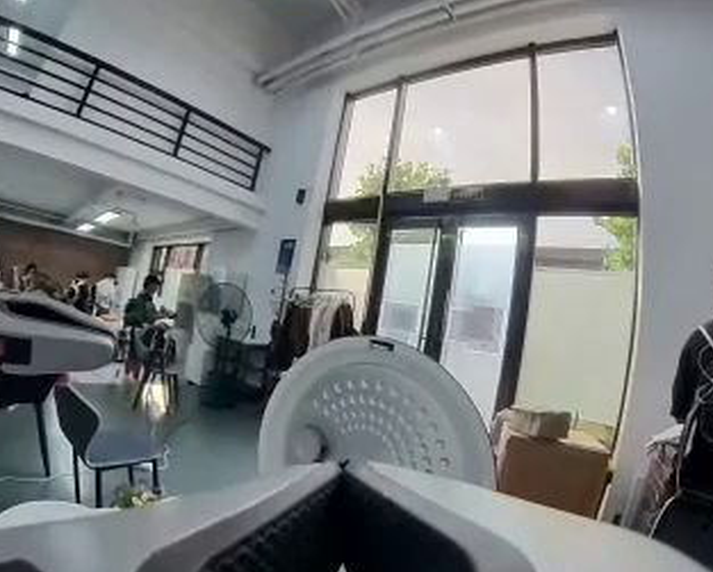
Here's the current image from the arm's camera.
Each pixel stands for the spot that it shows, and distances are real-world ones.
> Tell me the distance between pixel x=290, y=92 and pixel x=513, y=169.
379 cm
> Pixel x=579, y=500 vs pixel x=447, y=315, which is nearer the lens?
Pixel x=579, y=500
> I'm trying to figure out if pixel x=176, y=158 or pixel x=513, y=169 is closer to the camera. Which?
Pixel x=513, y=169
